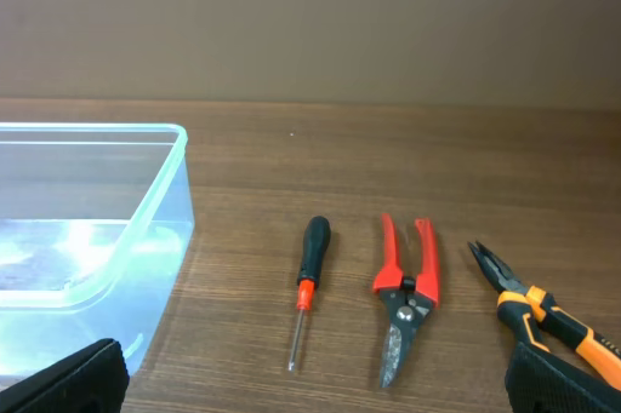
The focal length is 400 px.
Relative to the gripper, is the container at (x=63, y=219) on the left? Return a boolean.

True

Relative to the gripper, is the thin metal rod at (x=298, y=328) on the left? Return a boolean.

True

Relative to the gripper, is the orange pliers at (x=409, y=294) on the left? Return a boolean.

False

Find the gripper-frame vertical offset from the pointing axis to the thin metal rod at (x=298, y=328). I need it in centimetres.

12.2 cm down.

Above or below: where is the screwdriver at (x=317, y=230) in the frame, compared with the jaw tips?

Above.

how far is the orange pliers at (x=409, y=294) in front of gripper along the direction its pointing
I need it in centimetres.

Approximately 18.0 cm.

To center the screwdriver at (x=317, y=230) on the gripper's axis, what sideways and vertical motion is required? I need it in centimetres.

0.2 cm left; 8.7 cm down.

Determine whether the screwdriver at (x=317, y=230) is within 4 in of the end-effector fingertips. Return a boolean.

False

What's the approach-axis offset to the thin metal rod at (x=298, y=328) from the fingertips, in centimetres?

Approximately 15.4 cm.

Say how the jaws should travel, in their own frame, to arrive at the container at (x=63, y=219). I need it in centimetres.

25.1 cm left; 9.0 cm down; 27.2 cm forward.

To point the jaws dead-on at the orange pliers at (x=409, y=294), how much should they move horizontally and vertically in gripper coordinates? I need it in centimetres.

6.9 cm right; 11.0 cm down.

